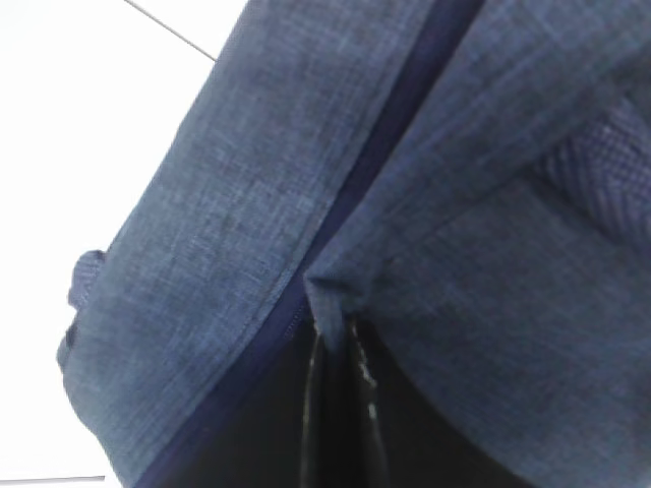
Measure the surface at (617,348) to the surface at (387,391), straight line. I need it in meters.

0.077 meters

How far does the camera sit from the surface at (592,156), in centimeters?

11.8 centimeters

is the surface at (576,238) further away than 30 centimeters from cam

no

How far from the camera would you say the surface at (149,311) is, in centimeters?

14.6 centimeters

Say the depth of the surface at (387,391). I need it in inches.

3.4 inches

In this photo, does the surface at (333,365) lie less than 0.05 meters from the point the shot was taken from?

no

